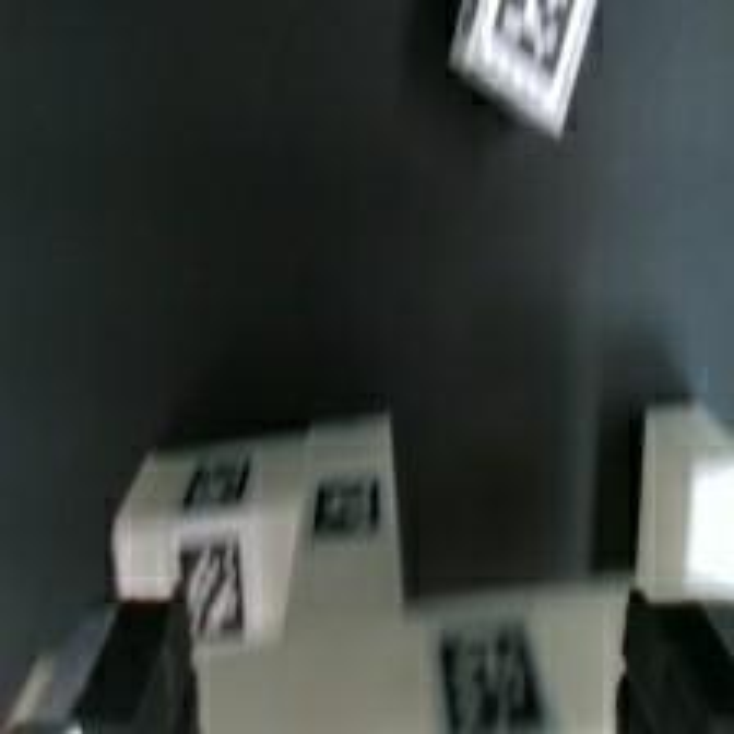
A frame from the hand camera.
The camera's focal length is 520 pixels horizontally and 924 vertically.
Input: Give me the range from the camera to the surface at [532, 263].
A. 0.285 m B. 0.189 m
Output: B
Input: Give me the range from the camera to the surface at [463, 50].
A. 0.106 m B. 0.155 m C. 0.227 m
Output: B
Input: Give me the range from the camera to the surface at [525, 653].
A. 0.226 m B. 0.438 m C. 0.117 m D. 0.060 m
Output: C
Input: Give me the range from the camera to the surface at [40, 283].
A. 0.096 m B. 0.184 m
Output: B
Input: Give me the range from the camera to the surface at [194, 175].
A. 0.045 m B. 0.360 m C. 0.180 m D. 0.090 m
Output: C
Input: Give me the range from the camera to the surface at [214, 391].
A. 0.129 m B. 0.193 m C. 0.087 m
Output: B
